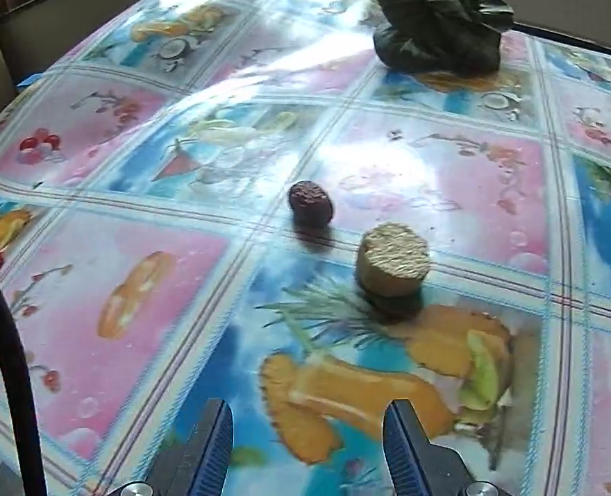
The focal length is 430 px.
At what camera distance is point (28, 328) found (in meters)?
0.187

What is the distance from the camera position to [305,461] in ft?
0.433

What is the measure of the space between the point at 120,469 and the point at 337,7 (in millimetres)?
483

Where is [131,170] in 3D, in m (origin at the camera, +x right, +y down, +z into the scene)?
(-0.119, -0.056, 0.277)

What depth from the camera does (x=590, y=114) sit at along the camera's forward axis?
11.48 inches

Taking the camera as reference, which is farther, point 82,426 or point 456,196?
point 456,196

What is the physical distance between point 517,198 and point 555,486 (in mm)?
153

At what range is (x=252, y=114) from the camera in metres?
0.310

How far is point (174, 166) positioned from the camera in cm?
27.1

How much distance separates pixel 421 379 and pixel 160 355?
0.106m

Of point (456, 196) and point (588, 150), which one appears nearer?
point (456, 196)

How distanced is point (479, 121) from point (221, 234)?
19.8cm

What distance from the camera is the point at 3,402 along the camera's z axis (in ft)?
0.511

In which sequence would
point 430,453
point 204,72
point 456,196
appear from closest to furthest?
point 430,453, point 456,196, point 204,72

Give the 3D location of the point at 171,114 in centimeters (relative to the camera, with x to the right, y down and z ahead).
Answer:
(-11.0, -11.4, 33.4)

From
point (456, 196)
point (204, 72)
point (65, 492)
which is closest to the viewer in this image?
point (65, 492)

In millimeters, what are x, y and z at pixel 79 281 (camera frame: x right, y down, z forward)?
(-120, 15, 206)

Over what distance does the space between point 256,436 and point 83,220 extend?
0.183 m

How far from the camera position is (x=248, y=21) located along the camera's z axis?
0.407 meters

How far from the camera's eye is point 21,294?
0.206m

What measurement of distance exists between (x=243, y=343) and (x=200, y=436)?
7.6 cm

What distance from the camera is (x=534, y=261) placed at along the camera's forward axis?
7.22 inches
